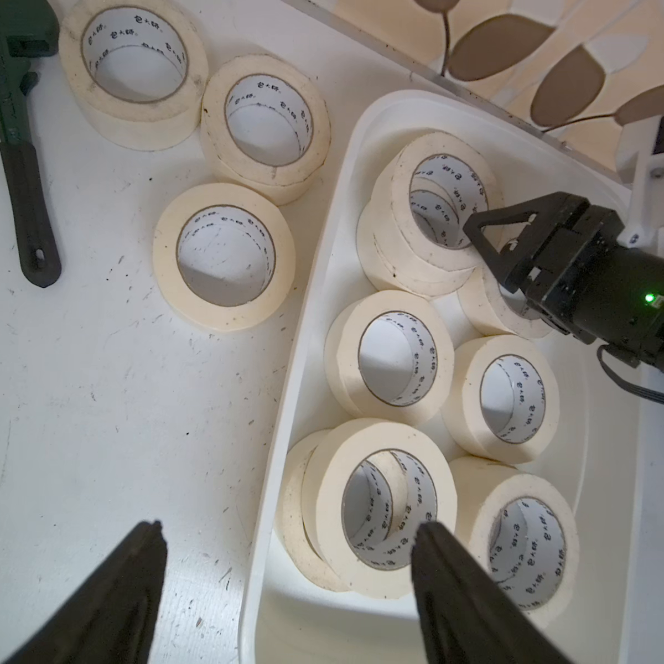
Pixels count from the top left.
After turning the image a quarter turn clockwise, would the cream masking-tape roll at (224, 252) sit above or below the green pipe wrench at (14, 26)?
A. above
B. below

B. below

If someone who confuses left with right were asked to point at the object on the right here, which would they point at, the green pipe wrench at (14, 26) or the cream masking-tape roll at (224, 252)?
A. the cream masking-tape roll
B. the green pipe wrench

B. the green pipe wrench

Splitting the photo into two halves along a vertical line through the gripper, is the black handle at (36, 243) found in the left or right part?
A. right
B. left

B. left

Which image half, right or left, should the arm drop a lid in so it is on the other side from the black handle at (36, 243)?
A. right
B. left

A. right

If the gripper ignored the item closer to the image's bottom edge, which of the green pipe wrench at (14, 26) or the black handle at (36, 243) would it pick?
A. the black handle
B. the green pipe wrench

B. the green pipe wrench

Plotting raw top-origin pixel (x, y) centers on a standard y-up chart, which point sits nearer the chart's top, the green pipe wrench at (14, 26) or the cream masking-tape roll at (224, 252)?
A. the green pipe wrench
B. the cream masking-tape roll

B. the cream masking-tape roll

